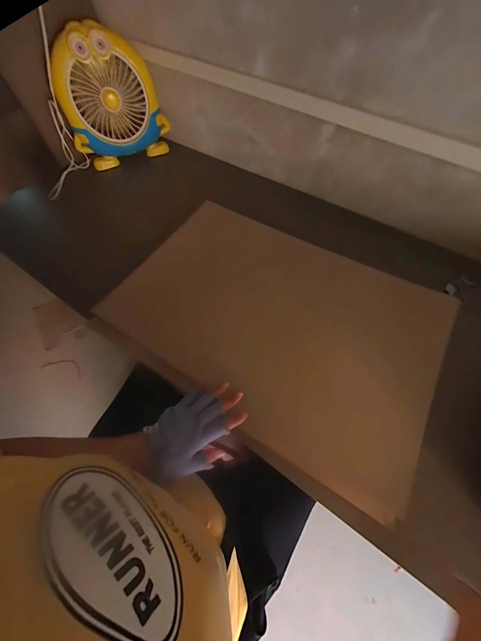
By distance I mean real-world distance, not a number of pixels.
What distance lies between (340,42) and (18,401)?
5.668ft

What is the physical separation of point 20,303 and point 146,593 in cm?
197.2

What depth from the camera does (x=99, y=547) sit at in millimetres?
181

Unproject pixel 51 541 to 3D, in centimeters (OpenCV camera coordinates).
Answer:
(-13.8, 16.2, 17.7)

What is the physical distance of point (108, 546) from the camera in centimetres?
18.4

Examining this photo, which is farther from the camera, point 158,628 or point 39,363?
point 39,363

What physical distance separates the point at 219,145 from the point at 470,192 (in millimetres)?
840

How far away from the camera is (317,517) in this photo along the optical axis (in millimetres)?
1045

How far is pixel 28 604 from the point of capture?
0.147 meters

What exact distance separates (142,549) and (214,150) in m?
1.196

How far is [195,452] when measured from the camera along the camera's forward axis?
34.0 cm

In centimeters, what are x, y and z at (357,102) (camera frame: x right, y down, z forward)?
(22.8, -42.7, 47.4)

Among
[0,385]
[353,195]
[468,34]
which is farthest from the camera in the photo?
[0,385]

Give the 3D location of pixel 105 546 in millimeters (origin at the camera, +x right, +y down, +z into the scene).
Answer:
(-102, 171, 183)

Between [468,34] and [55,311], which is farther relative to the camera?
[55,311]

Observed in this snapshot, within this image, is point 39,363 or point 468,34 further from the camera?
point 39,363

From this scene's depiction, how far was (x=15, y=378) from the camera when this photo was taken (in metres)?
1.231

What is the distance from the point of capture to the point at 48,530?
0.183 metres

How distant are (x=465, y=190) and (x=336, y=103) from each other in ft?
1.025

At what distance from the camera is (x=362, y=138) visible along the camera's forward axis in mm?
519

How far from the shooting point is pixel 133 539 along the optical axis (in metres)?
0.196

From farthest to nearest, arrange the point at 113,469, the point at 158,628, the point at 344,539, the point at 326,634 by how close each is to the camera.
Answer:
the point at 344,539 → the point at 326,634 → the point at 113,469 → the point at 158,628

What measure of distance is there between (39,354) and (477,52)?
1.799 meters
